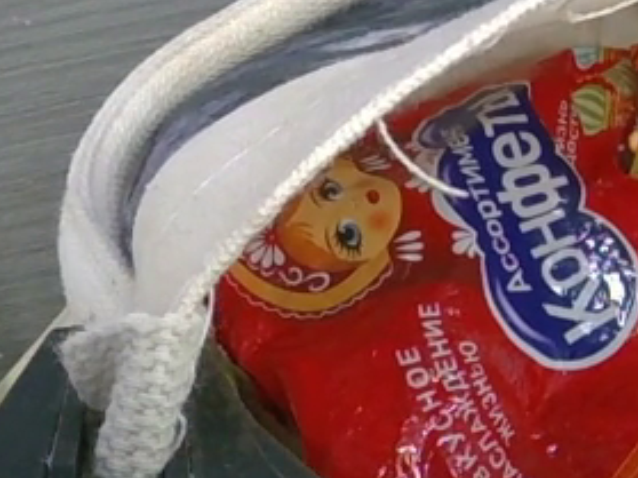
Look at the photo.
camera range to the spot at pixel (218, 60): 0.137 meters
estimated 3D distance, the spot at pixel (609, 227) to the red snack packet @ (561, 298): 0.034 meters
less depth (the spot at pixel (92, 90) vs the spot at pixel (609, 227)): The spot at pixel (609, 227)
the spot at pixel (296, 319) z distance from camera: 0.351 meters
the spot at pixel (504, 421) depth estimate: 0.332 meters
